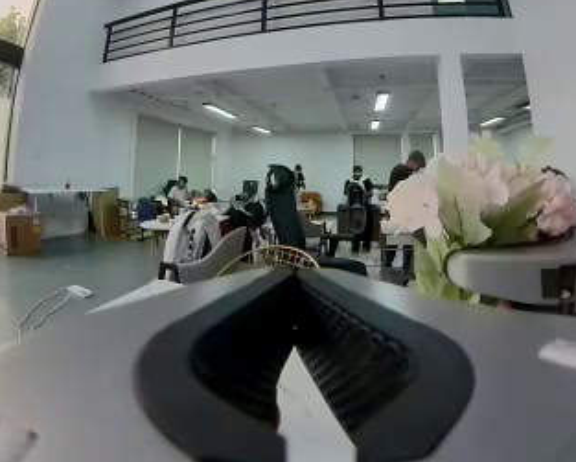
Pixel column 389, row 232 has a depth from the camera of 115.6 in.
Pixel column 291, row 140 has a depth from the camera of 270.8 in.
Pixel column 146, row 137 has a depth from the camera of 209.1 in.
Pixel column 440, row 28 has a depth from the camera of 88.9 in.
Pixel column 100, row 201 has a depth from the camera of 165.4 in.
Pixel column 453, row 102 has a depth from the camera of 96.3 in.
